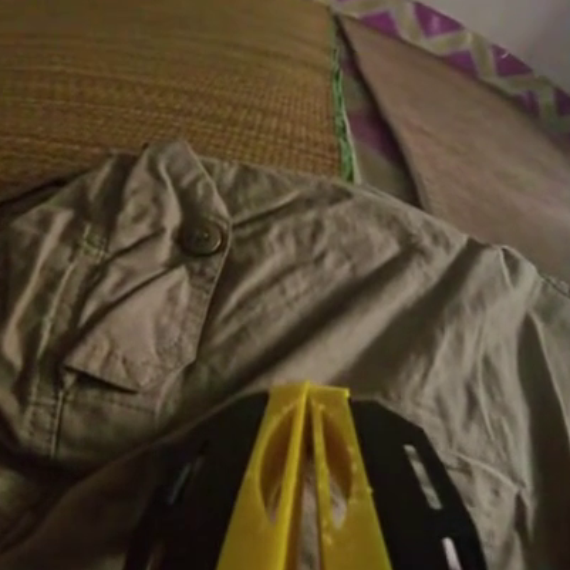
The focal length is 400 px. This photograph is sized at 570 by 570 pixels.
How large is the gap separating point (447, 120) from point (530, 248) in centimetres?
52.6

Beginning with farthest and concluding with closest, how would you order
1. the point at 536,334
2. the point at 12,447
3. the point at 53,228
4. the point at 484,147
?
the point at 484,147 → the point at 536,334 → the point at 53,228 → the point at 12,447

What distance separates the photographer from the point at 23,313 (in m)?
0.23

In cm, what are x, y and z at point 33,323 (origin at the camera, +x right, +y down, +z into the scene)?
(-15.9, 1.6, 22.8)

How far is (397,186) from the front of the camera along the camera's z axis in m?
0.66

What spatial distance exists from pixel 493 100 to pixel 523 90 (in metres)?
0.78

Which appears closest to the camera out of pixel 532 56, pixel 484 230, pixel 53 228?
pixel 53 228

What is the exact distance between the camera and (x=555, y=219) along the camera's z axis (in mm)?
853

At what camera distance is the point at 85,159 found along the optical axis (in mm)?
378

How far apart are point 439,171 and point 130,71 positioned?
56.1 cm

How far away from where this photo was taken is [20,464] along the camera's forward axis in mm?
187

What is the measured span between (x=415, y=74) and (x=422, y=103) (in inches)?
14.19

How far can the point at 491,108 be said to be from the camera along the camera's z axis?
1.51 meters

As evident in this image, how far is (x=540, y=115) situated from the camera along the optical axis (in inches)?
90.40

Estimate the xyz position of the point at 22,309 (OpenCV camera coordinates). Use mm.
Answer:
(-170, 7, 231)

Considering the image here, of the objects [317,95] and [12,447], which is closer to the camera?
[12,447]

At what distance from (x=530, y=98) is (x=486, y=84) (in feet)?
1.45

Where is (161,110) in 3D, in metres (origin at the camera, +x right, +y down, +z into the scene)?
(-0.157, -0.227, 0.490)

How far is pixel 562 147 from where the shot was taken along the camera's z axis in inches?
70.51

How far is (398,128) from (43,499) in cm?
86.8

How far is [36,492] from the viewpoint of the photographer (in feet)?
0.59

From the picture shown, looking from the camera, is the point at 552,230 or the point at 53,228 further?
the point at 552,230

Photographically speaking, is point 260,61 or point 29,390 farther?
point 260,61
